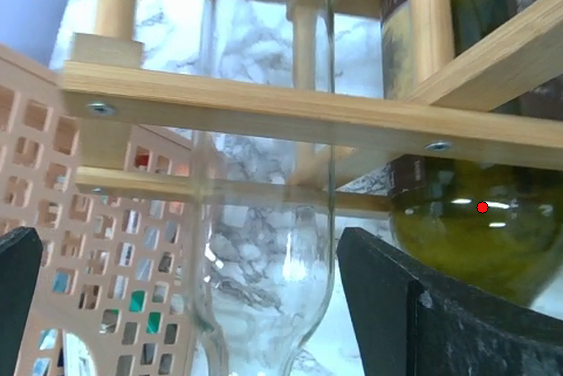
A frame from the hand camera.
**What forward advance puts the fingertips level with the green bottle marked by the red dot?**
approx. 33 millimetres

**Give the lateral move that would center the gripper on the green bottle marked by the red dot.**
right: 110 millimetres

